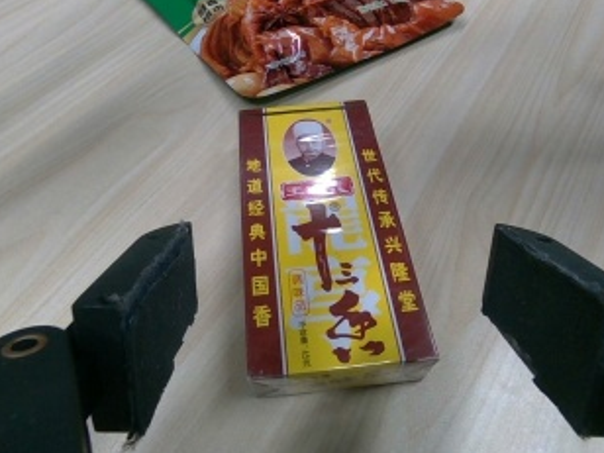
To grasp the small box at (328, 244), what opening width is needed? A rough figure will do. ~6 centimeters
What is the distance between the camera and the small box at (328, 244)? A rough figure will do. ~15 centimeters
